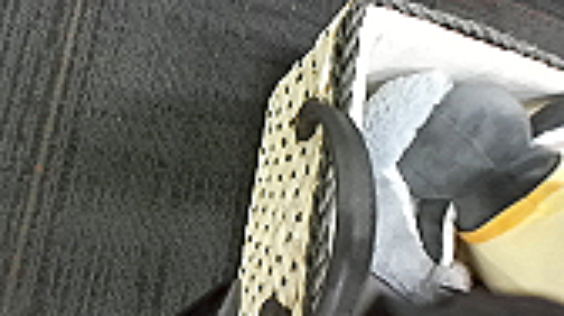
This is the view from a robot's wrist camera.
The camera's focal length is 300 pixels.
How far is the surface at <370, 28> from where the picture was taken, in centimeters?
approx. 17.3 cm
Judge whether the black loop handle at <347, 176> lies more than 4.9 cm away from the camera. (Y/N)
Y
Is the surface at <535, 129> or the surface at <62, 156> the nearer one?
the surface at <535, 129>
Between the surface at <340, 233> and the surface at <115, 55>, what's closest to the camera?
the surface at <340, 233>
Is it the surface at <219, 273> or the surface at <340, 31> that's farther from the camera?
the surface at <219, 273>
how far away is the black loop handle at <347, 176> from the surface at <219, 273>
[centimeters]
approx. 23.6 cm
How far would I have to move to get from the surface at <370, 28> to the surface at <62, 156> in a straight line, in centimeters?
approx. 28.0 cm
